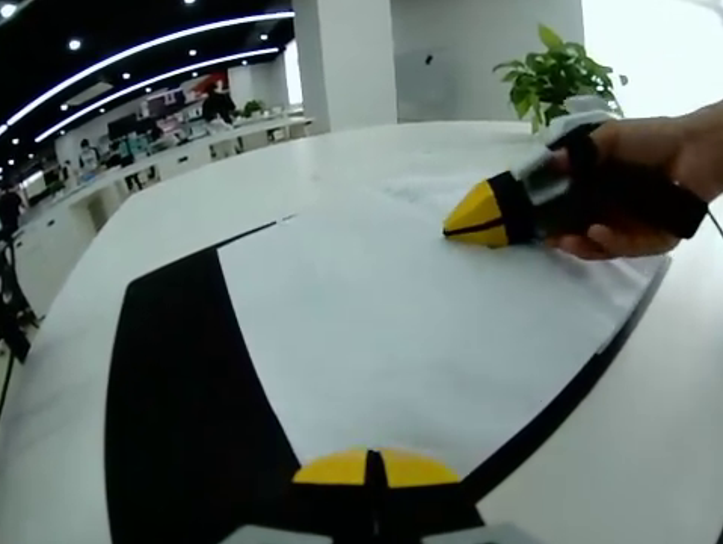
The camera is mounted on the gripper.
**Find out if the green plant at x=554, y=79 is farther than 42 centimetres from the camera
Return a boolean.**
True

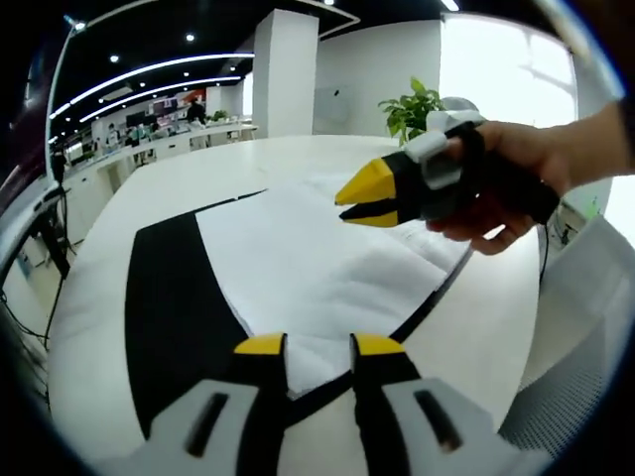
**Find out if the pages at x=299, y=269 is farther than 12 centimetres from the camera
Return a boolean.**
True

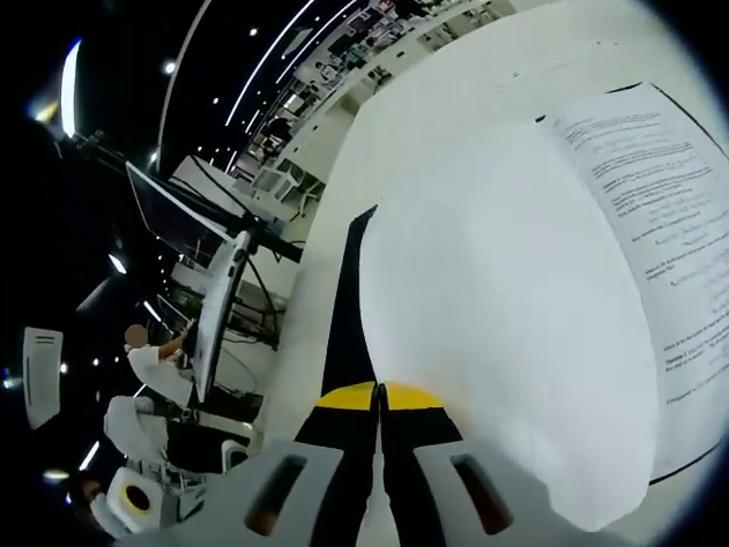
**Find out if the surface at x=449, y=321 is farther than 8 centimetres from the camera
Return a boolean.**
True

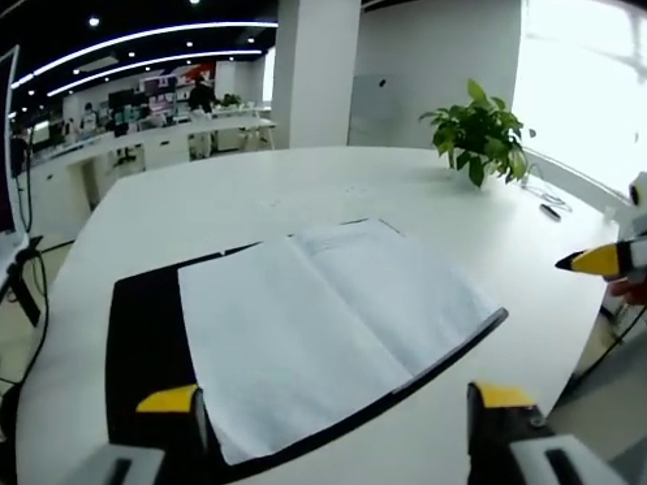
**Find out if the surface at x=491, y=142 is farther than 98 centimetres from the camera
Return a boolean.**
False

